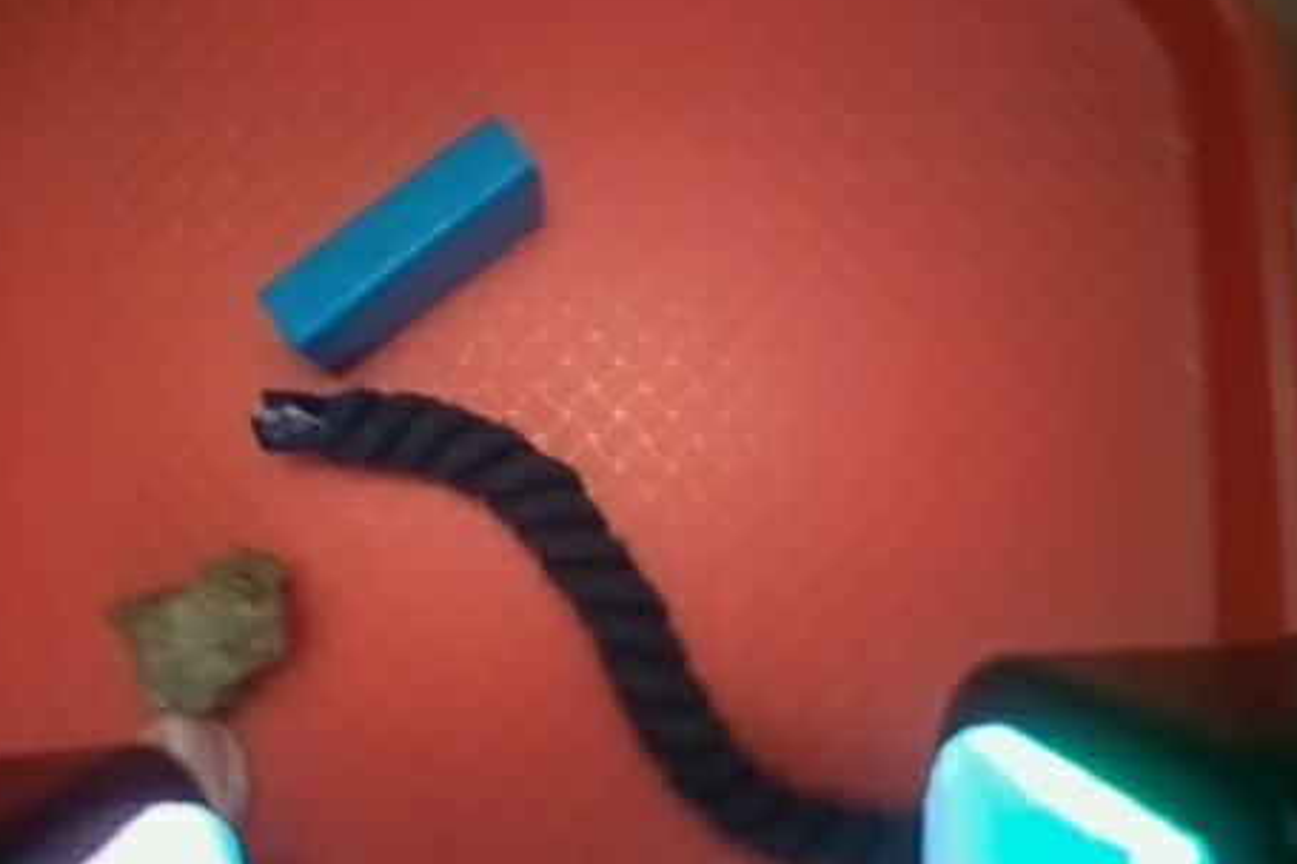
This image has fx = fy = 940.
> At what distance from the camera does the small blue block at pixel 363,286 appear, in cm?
18.8 centimeters
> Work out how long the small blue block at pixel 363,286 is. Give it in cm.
6.1 centimeters
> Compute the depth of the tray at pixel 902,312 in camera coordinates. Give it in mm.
213 millimeters
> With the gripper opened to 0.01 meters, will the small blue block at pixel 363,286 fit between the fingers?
No
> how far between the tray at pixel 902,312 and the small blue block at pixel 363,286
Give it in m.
0.119 meters
